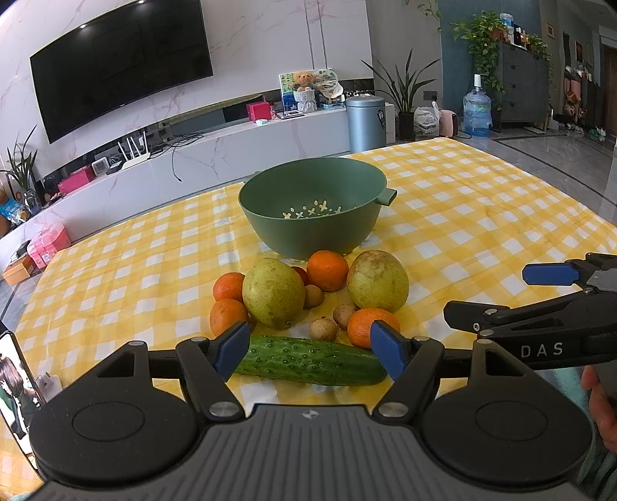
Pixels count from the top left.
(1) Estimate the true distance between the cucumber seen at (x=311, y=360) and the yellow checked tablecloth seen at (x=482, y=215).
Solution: around 368 mm
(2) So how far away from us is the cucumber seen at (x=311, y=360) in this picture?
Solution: around 220 mm
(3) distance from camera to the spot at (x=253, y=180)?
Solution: around 411 mm
